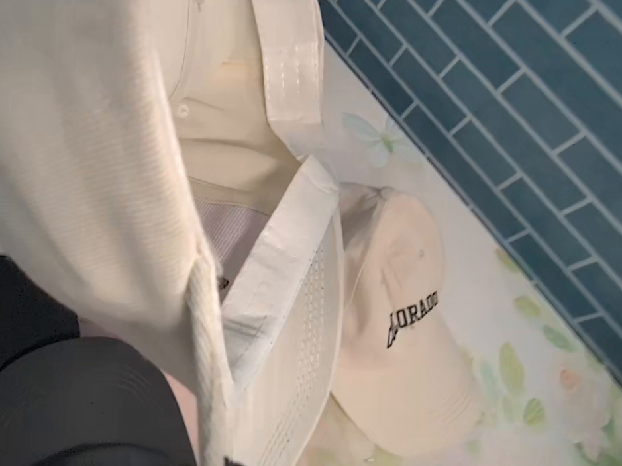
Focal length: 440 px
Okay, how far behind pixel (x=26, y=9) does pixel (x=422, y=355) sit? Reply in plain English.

Pixel (x=422, y=355) is 41.3 centimeters farther back.

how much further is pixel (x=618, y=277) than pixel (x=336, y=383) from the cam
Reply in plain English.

The gap is 20.2 centimeters.

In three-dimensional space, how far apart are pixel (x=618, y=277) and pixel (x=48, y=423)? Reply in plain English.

I get 65.0 centimeters.

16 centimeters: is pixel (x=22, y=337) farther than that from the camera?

Yes.

